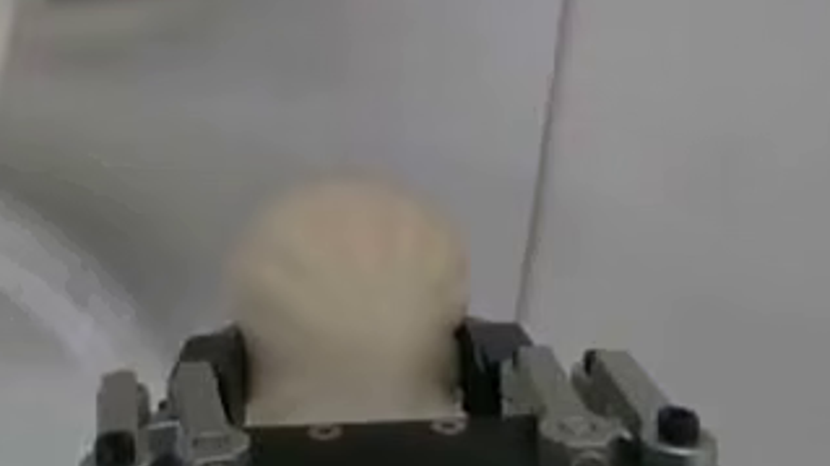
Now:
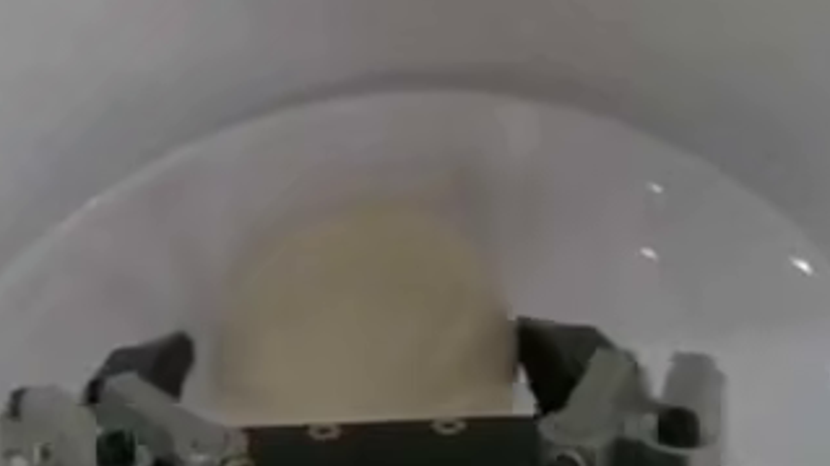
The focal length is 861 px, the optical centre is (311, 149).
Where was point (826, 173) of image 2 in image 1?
[195, 272]
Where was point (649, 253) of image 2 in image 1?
[54, 290]
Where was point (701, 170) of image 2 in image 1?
[100, 247]
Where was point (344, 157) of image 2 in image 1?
out of view
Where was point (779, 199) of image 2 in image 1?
[158, 280]
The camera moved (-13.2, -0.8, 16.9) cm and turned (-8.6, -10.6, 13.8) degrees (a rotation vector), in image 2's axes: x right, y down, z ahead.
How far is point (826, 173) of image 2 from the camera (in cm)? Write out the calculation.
Same point in image 1: (195, 272)
Lens distortion: small
Without the rotation = (195, 272) rotated by (8.6, 10.6, -13.8) degrees = (371, 147)
Shift in x = 371 - 826 = -455 px
Pixels from centre = 371 - 311 = 60 px
Depth = (focal length * move right - pixels from centre * move ahead) / shift = (861 * (-13.2) - 60 * 16.9) / (-455) = (-11365.2 - 1014) / (-455) = -12379.2 / (-455) = 27.2 cm
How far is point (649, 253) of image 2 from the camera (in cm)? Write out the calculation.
Same point in image 1: (54, 290)
Lens distortion: small
Without the rotation = (54, 290) rotated by (8.6, 10.6, -13.8) degrees = (245, 193)
Shift in x = 245 - 649 = -404 px
Pixels from centre = 245 - 311 = -66 px
Depth = (focal length * move right - pixels from centre * move ahead) / shift = (861 * (-13.2) - (-66) * 16.9) / (-404) = (-11365.2 - (-1115.4)) / (-404) = -10249.8 / (-404) = 25.4 cm
